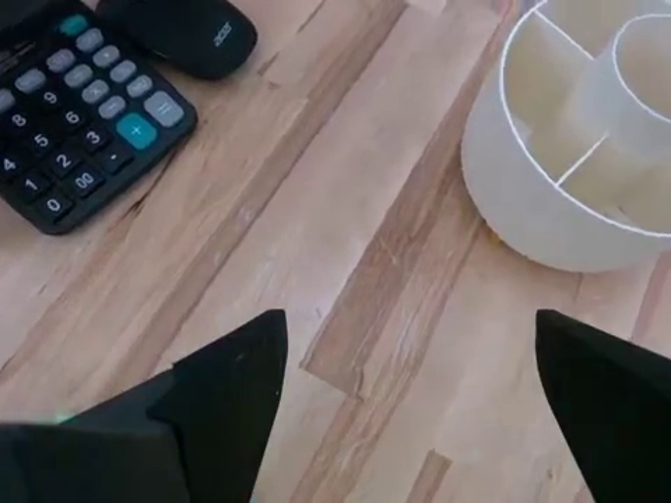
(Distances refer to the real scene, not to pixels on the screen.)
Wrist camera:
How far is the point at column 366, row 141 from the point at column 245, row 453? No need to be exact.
About 26 centimeters
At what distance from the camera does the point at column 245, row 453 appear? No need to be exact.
About 8 centimeters
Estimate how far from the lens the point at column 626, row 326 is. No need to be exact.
About 28 centimeters
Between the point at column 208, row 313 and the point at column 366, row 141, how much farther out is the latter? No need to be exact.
About 4 centimeters
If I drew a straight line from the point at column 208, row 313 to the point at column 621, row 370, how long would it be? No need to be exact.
About 24 centimeters
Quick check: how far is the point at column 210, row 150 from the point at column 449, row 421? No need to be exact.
About 23 centimeters
